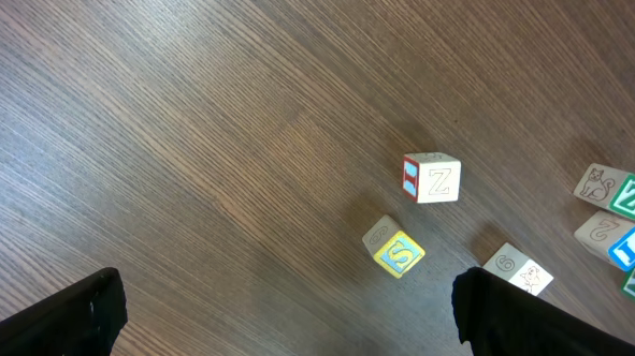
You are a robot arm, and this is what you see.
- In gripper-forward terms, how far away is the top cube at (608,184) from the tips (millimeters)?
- About 159 millimeters along the axis.
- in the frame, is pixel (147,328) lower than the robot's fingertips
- Yes.
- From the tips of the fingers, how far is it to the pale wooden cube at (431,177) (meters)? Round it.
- That's about 0.18 meters.
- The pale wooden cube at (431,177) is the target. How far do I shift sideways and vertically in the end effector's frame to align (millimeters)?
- It's 95 millimeters to the right and 43 millimeters down.
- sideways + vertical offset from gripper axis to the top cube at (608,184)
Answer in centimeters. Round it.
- To center the top cube at (608,184) on the tool axis, the gripper moves 24 centimeters to the right and 6 centimeters down.
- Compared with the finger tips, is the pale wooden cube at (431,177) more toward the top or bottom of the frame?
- The pale wooden cube at (431,177) is nearer the top of the frame than the finger tips.
